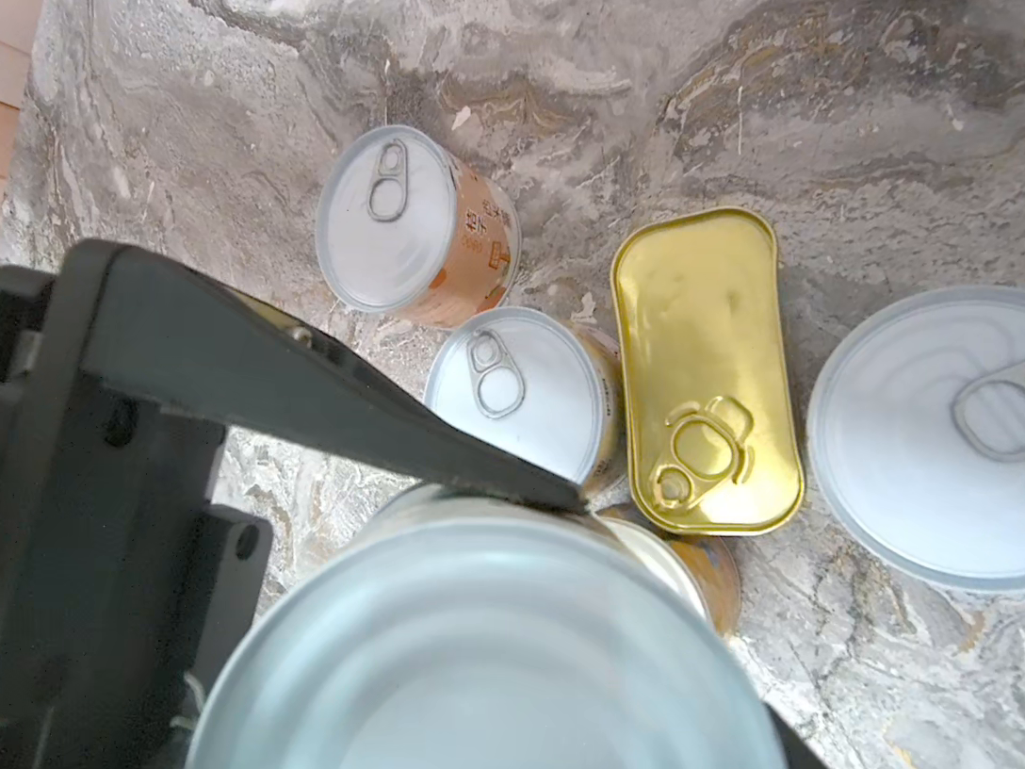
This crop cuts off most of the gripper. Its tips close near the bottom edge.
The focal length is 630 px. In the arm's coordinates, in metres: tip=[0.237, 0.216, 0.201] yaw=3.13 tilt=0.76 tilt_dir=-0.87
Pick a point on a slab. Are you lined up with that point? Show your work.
Slab: pixel (984, 707)
Going straight down, the gripper lands at: (465, 739)
Offset right in the image ≈ 0.084 m
Offset up in the image ≈ -0.042 m (measured parallel to the ground, though from here the point appears above the landing spot)
Image right, in the arm's axes = (cos(yaw), sin(yaw)) = (cos(3.13), sin(3.13)) = (-1.000, 0.012)
Image up, in the arm's axes = (-sin(yaw), cos(yaw)) = (-0.012, -1.000)
Move = offset right × image right + offset up × image up = 0.084 × (-1.000, 0.012) + (-0.042) × (-0.012, -1.000) = (-0.083, 0.043) m
Target = tip + move = (0.237, 0.216) + (-0.083, 0.043) = (0.154, 0.259) m
Distance to move = √((-0.083)² + 0.043²) = 0.093 m
Lined up (within 0.02 m)? 0.093 ≥ 0.02, so no
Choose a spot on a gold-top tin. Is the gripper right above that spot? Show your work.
Gold-top tin: pixel (703, 372)
Going straight down, the gripper lands at: (465, 739)
Offset right in the image ≈ 0.008 m
Offset up in the image ≈ 0.061 m
Image right, in the arm's axes = (cos(yaw), sin(yaw)) = (cos(3.13), sin(3.13)) = (-1.000, 0.012)
Image up, in the arm's axes = (-sin(yaw), cos(yaw)) = (-0.012, -1.000)
Move = offset right × image right + offset up × image up = 0.008 × (-1.000, 0.012) + 0.061 × (-0.012, -1.000) = (-0.009, -0.061) m
Target = tip + move = (0.237, 0.216) + (-0.009, -0.061) = (0.228, 0.155) m
Distance to move = √((-0.009)² + (-0.061)²) = 0.062 m
Lined up (within 0.02 m)? 0.062 ≥ 0.02, so no
